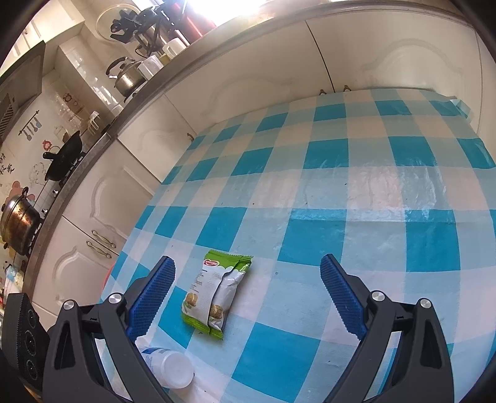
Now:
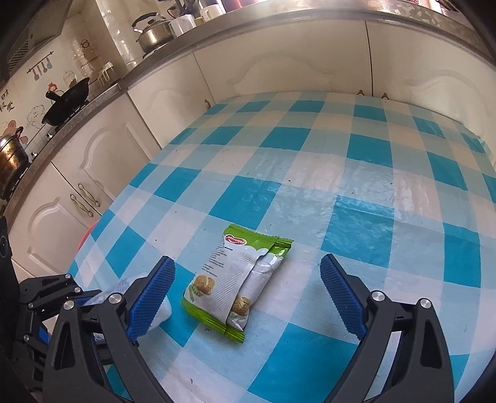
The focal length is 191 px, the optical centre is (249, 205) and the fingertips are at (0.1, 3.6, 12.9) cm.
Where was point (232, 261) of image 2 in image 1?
[207, 279]
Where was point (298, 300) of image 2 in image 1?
[261, 305]
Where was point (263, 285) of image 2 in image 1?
[232, 295]
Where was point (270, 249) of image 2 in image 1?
[235, 266]
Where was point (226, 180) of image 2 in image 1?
[206, 212]
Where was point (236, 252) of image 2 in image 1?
[210, 272]
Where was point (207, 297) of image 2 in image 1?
[194, 308]
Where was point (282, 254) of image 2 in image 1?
[244, 269]
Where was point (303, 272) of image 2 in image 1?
[264, 281]
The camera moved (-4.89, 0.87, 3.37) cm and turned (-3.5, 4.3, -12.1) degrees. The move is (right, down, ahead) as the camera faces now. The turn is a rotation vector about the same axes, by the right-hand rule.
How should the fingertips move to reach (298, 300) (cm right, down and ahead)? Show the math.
Same point in image 1: (261, 305)
Lens distortion: too large to triangulate
Depth by eye ≈ 11.1 cm
Right of the camera ≈ 3.2 cm
Down from the camera ≈ 6.3 cm
From the fingertips = (right, down, depth) - fingertips = (3.2, 6.3, 11.1) - (0.1, 3.6, 12.9) = (3.1, 2.7, -1.8) cm
Between the fingers? no
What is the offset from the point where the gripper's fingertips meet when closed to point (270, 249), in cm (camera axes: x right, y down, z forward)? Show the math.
Same point in image 1: (235, 266)
Lens distortion: small
Corrected for the turn = (235, 266) rotated by (3.5, -4.3, 12.1) degrees = (210, 248)
Parallax in x = 210 - 270 = -60 px
Pixels from centre = 210 - 249 = -39 px
Depth = (focal length · move right - pixels from centre · move ahead) / parallax = (191 · (-4.89) - (-39) · 3.37) / (-60) = (-933.99 - (-131.43)) / (-60) = -802.56 / (-60) = 13.4 cm
Right of the camera = (x - centre x) · depth / focal length = (270 - 249) · 13.4 / 191 = 1.5 cm
Down from the camera = (y - centre y) · depth / focal length = (249 - 205) · 13.4 / 191 = 3.1 cm
From the fingertips = (right, down, depth) - fingertips = (1.5, 3.1, 13.4) - (0.1, 3.6, 12.9) = (1.4, -0.5, 0.5) cm
Between the fingers? maybe
